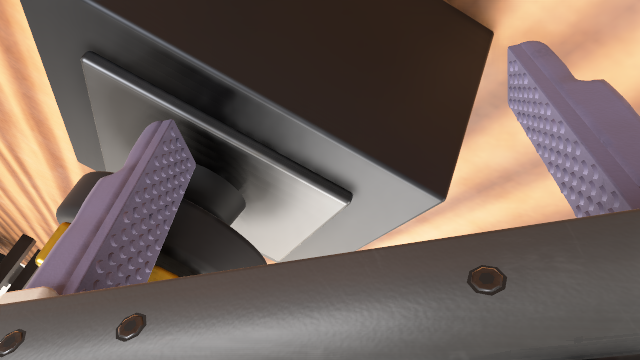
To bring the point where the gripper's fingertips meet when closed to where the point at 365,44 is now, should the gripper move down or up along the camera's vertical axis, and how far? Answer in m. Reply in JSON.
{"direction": "up", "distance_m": 0.028}

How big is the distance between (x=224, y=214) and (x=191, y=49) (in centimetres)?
7.8

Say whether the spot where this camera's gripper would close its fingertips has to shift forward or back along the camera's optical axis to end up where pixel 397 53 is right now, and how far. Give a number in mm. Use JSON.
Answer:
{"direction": "forward", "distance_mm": 24}

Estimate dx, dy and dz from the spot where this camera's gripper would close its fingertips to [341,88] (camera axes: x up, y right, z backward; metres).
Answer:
(0.009, 0.002, -0.009)

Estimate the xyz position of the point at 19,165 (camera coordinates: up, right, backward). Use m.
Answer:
(0.022, -0.460, -0.700)

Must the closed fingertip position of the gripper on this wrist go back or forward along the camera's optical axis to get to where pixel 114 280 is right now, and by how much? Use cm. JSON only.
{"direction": "back", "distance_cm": 4.2}

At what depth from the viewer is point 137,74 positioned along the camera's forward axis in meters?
0.17

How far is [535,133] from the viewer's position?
12.3cm

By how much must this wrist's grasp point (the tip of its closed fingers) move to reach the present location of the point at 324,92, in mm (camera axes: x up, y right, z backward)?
(7, -4, -6)

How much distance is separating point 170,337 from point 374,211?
127 mm

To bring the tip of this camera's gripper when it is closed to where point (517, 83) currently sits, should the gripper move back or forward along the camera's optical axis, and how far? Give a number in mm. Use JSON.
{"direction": "back", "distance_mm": 19}

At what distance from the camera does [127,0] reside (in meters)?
0.14

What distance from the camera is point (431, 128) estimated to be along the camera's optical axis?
16.7cm

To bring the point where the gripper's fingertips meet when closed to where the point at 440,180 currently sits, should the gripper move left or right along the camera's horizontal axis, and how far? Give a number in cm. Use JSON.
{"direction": "right", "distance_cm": 3.7}

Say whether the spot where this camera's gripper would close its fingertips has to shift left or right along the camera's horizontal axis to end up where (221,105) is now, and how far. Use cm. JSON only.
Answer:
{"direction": "left", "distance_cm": 4.0}

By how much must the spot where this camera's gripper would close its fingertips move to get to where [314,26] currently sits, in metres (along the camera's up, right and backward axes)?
(0.033, -0.007, -0.015)

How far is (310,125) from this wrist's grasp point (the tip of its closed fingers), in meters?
0.01

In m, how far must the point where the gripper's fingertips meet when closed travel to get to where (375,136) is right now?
0.02

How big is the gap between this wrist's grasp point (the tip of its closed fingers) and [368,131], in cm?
1.4

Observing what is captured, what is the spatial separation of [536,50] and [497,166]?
15.6 cm
